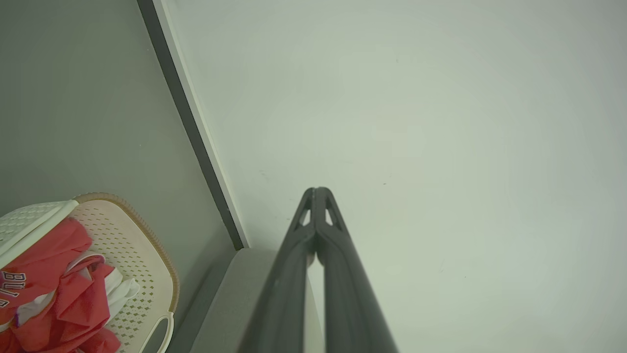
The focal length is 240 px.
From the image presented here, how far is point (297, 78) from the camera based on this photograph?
59.0cm

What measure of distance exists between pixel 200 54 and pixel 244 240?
2.028 ft

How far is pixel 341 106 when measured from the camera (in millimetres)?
614

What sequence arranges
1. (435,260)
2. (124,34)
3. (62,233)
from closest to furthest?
(62,233) < (124,34) < (435,260)

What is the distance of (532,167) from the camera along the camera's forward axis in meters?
0.565

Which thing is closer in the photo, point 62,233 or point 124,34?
point 62,233

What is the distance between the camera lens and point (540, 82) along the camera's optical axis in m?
0.481

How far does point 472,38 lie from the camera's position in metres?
0.498

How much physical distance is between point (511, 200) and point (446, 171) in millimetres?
196

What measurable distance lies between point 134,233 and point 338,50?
1.825 ft

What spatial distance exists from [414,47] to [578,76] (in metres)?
0.340

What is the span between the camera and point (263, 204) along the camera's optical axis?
0.804m

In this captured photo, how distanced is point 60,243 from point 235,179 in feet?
1.478

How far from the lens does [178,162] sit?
0.667 meters

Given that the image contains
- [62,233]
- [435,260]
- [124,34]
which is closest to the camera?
[62,233]

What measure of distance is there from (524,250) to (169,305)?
3.113 feet

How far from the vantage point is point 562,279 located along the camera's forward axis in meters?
0.721

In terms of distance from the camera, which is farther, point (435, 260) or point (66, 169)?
point (435, 260)

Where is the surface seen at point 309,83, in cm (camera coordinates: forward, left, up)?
(59.4, 1.2, 26.1)

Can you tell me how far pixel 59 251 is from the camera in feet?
1.153

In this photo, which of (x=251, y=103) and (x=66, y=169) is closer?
(x=66, y=169)

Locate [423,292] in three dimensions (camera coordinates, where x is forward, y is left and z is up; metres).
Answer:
(0.851, -0.393, -0.374)

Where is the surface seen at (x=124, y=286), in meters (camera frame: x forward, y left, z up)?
(0.445, 0.364, -0.189)
